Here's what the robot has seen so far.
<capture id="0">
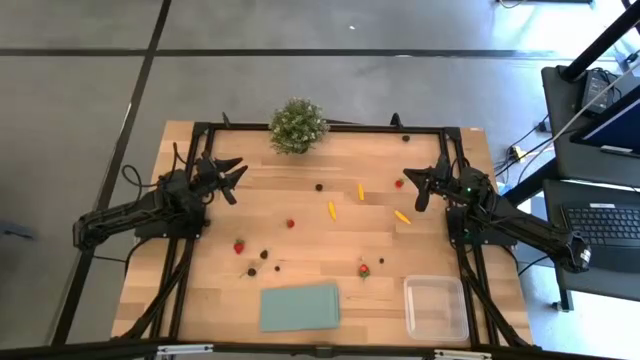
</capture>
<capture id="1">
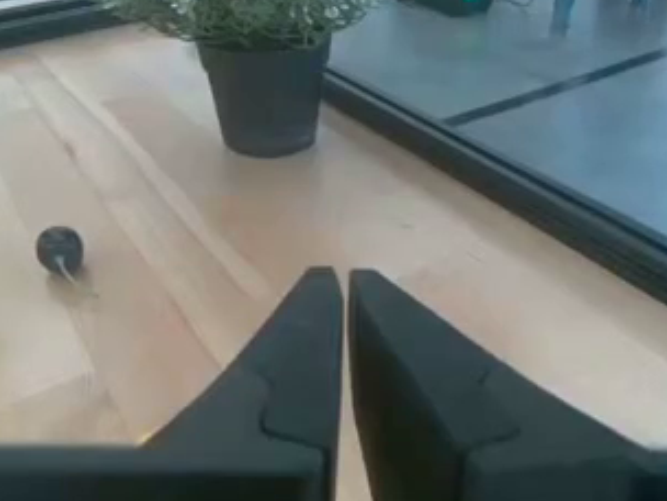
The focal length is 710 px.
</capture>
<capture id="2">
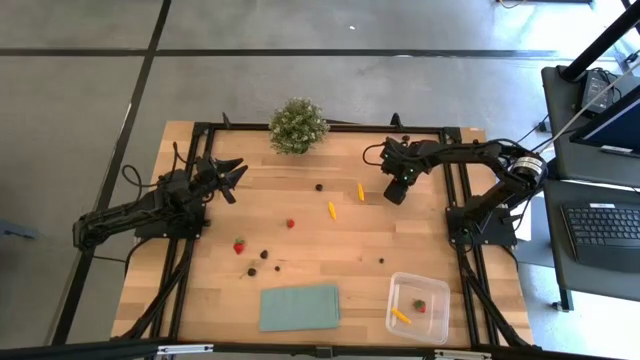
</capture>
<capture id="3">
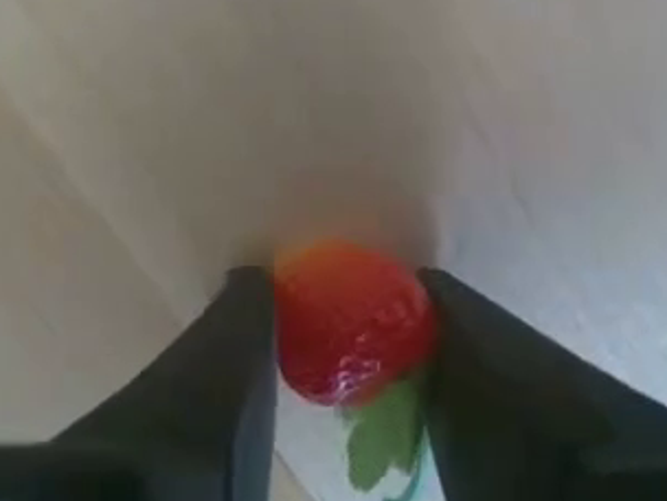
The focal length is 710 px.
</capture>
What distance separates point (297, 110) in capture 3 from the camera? Depth: 0.09 m.
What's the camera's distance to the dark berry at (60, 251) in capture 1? It's about 0.36 m away.
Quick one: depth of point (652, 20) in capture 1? Looks like 3.18 m.
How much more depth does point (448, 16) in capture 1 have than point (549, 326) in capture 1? Approximately 3.00 m.
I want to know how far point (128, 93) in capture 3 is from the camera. I'd estimate 0.09 m.
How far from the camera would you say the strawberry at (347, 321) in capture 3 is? About 0.09 m.
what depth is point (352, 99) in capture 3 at Looks like 0.09 m.
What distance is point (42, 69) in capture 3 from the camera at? 0.09 m.
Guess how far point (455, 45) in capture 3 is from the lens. Depth: 0.09 m.
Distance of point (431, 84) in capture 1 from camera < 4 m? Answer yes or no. Yes
